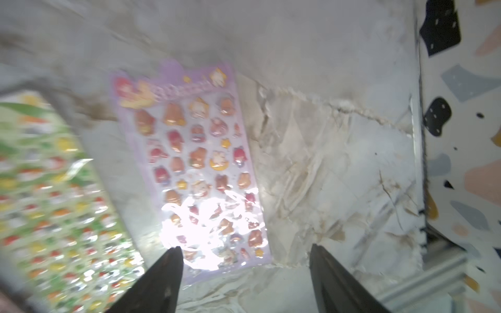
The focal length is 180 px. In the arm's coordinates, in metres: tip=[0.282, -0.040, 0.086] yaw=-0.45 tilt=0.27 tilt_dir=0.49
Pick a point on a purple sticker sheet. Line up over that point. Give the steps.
Purple sticker sheet: pixel (195, 152)
Going straight down, the gripper lands at: (235, 191)
Error right in the picture ~ -0.035 m
Error up in the picture ~ 0.038 m
Picture right, in the arm's axes = (cos(yaw), sin(yaw)) = (cos(-0.45), sin(-0.45)) = (0.900, -0.435)
Picture up, in the arm's axes = (-sin(yaw), cos(yaw)) = (0.435, 0.900)
Move = error right * picture right + error up * picture up = -0.035 * (0.900, -0.435) + 0.038 * (0.435, 0.900) = (-0.015, 0.049) m
New position = tip + move = (0.282, -0.040) + (-0.015, 0.049) = (0.267, 0.009) m
Distance to move = sqrt((-0.015)**2 + 0.049**2) = 0.051 m
Lined up before moving (within 0.02 m)? 0.051 >= 0.02, so no
